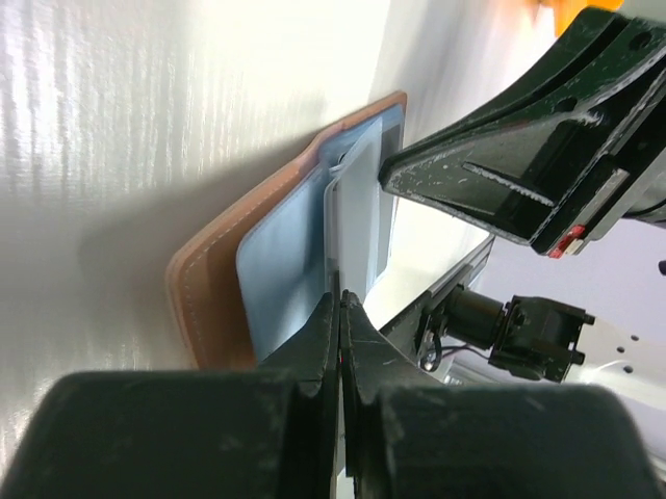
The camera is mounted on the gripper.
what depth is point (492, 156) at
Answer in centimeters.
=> That's 18.4 centimeters.
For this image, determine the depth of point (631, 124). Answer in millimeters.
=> About 167 millimeters from the camera.
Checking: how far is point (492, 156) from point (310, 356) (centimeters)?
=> 13.9 centimeters or so.
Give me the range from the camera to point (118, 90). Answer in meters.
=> Depth: 0.083 meters.
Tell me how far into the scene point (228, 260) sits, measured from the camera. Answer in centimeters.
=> 11.7 centimeters, roughly.
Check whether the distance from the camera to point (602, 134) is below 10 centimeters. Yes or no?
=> No
